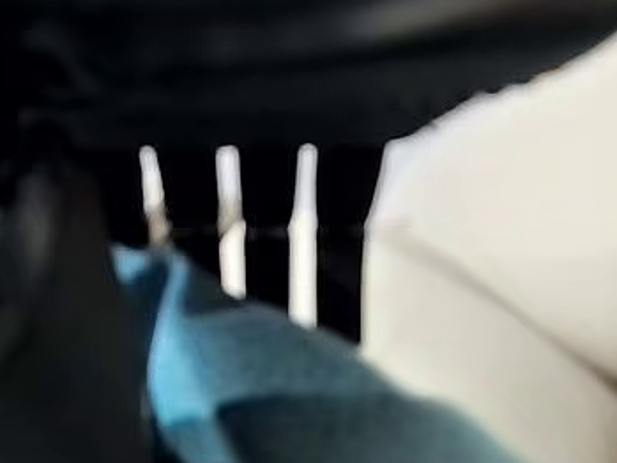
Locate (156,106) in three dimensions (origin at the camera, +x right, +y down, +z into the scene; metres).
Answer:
(-0.018, -0.015, 0.062)

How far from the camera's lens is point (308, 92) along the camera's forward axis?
6.4 centimetres

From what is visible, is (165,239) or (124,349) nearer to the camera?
(124,349)

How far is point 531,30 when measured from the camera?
2.37 inches

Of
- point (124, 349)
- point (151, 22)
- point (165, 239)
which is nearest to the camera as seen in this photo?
point (151, 22)

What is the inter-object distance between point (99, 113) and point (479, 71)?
0.145 ft

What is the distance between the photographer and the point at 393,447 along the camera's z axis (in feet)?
0.326

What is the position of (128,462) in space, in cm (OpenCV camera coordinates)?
(-2.7, 3.4, 7.6)

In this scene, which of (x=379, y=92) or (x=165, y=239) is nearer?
(x=379, y=92)

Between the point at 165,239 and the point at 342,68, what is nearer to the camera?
the point at 342,68

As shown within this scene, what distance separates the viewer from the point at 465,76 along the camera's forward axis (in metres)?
0.065

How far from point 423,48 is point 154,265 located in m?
0.062

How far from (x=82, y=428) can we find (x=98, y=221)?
0.091 feet

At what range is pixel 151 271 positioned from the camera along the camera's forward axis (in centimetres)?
9.6

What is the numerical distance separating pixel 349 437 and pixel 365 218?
58 mm

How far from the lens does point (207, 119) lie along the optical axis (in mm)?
66

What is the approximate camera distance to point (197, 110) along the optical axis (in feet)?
0.209

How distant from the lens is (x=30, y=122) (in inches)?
2.35

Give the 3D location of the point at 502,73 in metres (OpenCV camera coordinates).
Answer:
(0.022, -0.018, 0.065)

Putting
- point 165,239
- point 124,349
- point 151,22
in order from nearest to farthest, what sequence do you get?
point 151,22 → point 124,349 → point 165,239

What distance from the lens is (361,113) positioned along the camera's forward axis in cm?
6.9
